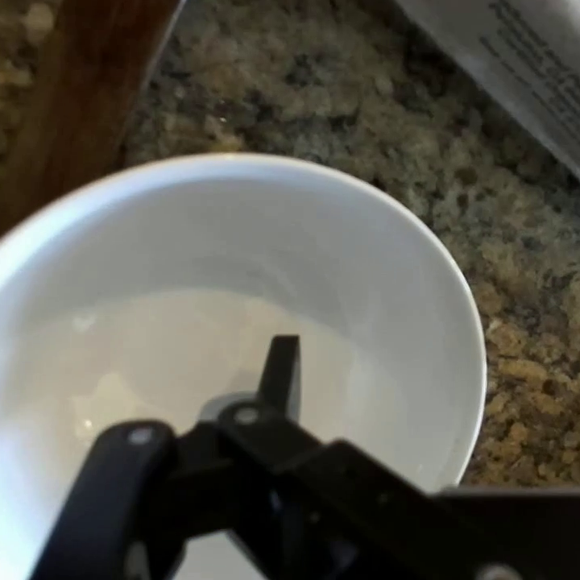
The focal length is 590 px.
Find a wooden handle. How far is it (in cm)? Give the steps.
Pixel: (107, 37)
Opposite edges: (31, 99), (122, 137)
Size in pixels = sqrt((122 - 31)^2 + (137 - 99)^2) = 99 px
True size: about 2.4 cm
Distance = focal length * true size / size in pixels = 590 * 2.4 / 99 = 14.3 cm
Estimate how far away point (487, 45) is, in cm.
13.3
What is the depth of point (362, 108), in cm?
17.5
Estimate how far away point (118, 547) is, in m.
0.082
